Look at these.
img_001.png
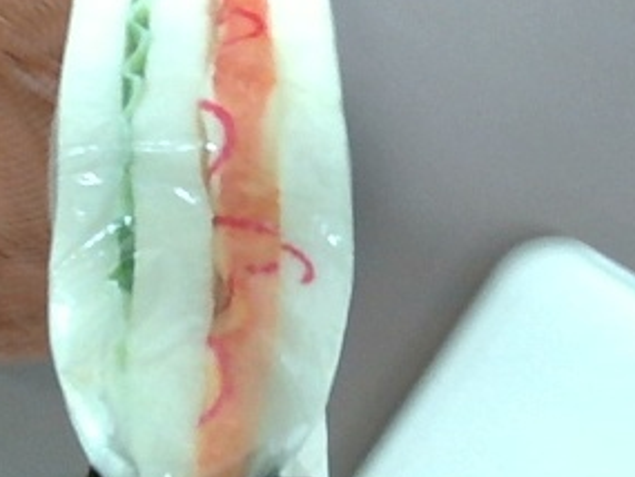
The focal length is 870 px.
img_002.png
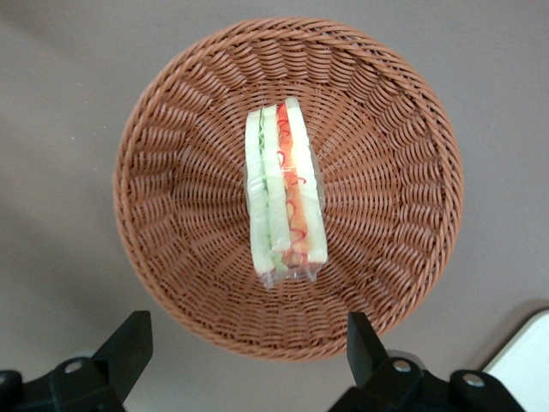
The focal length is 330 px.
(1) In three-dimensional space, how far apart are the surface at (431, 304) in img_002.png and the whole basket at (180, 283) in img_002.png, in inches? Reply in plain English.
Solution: The distance is about 10.1 inches.
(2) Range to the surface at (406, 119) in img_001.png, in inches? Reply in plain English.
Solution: 16.8 inches, roughly.
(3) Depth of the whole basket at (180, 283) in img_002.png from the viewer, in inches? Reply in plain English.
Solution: Its depth is about 12.5 inches.
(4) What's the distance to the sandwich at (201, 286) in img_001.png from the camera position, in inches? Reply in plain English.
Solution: Somewhere near 5.1 inches.
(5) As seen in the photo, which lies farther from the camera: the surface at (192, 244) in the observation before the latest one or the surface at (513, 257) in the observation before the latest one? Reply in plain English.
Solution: I'd go with the surface at (513, 257) in the observation before the latest one.
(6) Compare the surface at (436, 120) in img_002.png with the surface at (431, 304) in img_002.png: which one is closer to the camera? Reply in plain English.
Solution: The surface at (436, 120) in img_002.png is closer.
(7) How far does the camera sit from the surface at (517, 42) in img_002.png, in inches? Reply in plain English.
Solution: I'd estimate 11.4 inches.
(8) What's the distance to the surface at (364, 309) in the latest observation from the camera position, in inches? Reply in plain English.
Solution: The depth is 12.1 inches.
